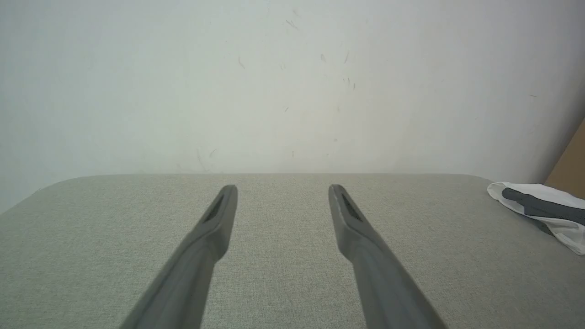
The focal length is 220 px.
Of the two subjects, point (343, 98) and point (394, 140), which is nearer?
point (343, 98)

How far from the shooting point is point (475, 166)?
79.9cm

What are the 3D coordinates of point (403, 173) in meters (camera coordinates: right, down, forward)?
(0.377, 0.048, 0.757)

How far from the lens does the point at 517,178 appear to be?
848 millimetres

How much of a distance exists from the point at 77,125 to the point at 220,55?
39.6 centimetres

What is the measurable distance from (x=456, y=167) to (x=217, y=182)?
2.642ft

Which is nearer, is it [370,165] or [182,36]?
[182,36]

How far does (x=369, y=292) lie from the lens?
0.063 metres

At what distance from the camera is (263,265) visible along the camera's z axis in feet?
0.850

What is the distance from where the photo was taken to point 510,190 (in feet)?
1.437

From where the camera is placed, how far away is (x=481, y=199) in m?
0.464

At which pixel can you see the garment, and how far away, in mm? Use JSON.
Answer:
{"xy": [539, 206], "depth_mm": 378}

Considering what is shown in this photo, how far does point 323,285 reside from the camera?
0.244 meters

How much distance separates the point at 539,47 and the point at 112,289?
114.6 cm

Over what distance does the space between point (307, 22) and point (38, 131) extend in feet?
2.336

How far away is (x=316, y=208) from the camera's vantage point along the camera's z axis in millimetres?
373

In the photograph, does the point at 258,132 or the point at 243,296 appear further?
the point at 258,132

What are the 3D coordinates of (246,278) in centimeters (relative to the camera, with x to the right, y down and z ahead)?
(-4.8, 12.8, 24.3)
